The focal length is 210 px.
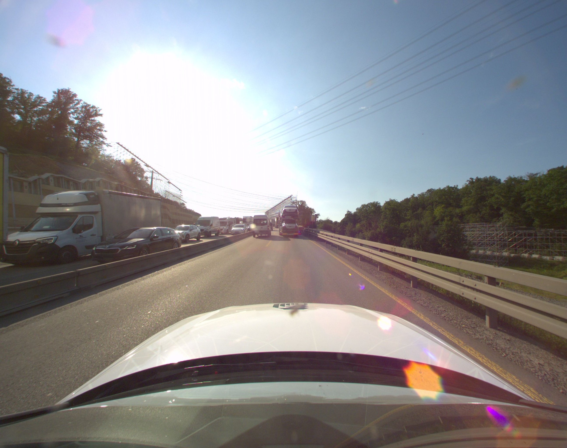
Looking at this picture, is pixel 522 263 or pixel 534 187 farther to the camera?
pixel 534 187

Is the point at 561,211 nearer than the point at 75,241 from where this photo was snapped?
No

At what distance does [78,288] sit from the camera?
4802 millimetres

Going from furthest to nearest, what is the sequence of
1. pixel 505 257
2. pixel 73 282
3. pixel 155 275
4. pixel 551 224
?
pixel 551 224, pixel 505 257, pixel 155 275, pixel 73 282

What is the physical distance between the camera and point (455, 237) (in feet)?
214

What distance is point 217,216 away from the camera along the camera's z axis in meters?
30.2

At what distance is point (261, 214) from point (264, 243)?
7.52 meters

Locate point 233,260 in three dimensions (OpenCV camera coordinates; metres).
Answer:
(-2.24, 1.57, 8.87)

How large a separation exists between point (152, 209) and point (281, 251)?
9427 mm

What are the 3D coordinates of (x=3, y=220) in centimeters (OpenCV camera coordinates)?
(-881, -7, 658)

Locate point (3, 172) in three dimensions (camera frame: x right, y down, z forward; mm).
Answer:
(-8841, -1561, 6605)

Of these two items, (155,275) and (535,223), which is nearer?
(155,275)

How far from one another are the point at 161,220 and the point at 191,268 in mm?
9671

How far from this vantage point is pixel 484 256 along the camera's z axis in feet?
249

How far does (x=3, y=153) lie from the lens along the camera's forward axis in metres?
6.60

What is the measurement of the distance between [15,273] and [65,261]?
1.79 meters

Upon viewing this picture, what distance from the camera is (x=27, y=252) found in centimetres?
800

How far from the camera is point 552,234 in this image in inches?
2912

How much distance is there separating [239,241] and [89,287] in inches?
581

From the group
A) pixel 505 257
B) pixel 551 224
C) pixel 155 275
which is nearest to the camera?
pixel 155 275

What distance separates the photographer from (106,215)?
1060 centimetres

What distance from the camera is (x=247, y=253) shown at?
11.1 meters

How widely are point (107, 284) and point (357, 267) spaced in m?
7.38
